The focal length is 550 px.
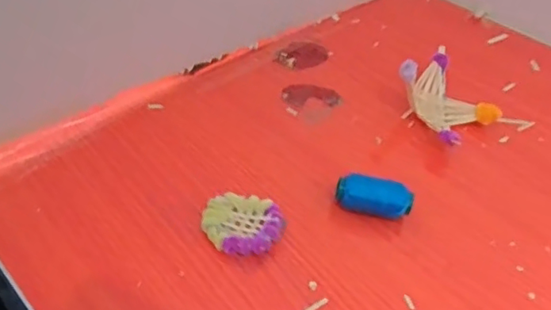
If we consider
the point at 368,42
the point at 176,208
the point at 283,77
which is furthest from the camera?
the point at 368,42

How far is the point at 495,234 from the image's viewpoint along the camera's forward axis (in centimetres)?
44.4

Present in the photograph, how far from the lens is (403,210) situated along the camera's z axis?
1.384 feet

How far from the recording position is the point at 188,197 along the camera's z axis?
42.8 cm

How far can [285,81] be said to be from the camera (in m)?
0.554

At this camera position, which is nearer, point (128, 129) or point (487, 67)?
point (128, 129)

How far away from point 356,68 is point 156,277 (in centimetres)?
31.9

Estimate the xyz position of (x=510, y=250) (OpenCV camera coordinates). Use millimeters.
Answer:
(169, 70, 435)

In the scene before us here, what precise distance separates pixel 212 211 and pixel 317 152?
125 mm

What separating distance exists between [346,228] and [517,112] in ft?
0.778

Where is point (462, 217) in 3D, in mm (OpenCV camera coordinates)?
(142, 49, 455)

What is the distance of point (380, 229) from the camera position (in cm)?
43.6

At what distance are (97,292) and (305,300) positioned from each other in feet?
0.463

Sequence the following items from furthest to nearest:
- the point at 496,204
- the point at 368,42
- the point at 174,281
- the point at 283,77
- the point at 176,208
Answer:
the point at 368,42
the point at 283,77
the point at 496,204
the point at 176,208
the point at 174,281

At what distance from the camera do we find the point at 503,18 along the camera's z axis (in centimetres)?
72.8

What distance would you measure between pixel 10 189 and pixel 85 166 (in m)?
0.066

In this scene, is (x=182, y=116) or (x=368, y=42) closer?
(x=182, y=116)

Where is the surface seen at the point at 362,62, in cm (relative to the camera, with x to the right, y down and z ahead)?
(8.8, -9.7, 59.5)

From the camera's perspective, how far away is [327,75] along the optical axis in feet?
1.871

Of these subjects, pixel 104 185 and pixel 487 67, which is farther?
pixel 487 67

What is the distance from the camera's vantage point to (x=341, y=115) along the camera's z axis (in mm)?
529

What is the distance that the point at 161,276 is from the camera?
37.4 cm

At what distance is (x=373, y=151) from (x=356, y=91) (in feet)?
0.277
